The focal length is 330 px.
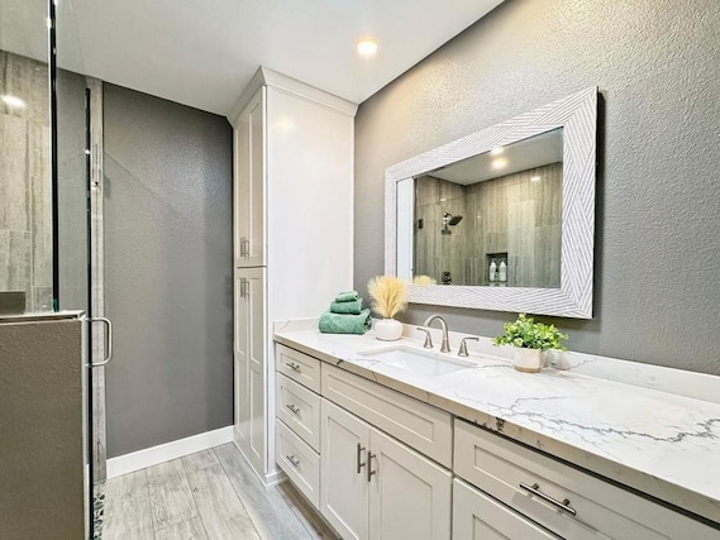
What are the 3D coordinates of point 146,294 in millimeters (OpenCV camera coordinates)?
(-1451, 164, 2319)

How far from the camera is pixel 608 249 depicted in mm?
1134

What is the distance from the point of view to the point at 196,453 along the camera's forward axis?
2.43 m

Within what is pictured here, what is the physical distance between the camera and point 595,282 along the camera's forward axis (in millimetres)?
1159

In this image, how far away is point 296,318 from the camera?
2.16 meters

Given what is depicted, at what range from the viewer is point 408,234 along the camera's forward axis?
1.98 meters

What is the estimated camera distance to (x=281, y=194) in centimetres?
210

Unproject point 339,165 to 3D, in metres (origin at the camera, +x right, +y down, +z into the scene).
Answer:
(-0.14, -0.74, 2.34)

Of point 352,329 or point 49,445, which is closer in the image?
point 49,445

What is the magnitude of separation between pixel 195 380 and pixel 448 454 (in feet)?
6.88

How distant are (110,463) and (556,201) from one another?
9.59 feet

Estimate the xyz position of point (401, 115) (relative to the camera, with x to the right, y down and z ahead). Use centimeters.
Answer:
(26, -94, 201)

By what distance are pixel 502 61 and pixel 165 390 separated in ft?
9.22

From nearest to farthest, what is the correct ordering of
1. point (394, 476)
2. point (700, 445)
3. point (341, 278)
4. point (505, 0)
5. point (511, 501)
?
1. point (700, 445)
2. point (511, 501)
3. point (394, 476)
4. point (505, 0)
5. point (341, 278)

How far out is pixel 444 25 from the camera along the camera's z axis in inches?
62.9

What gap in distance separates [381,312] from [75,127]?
5.66 feet

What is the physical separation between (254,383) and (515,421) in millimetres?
1811

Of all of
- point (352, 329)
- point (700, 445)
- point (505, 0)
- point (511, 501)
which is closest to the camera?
point (700, 445)

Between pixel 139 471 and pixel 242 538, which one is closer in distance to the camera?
pixel 242 538

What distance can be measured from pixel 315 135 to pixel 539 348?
184 centimetres

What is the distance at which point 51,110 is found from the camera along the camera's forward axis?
1.23 meters

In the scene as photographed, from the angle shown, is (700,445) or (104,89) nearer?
(700,445)

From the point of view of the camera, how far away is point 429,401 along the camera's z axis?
1.02 metres
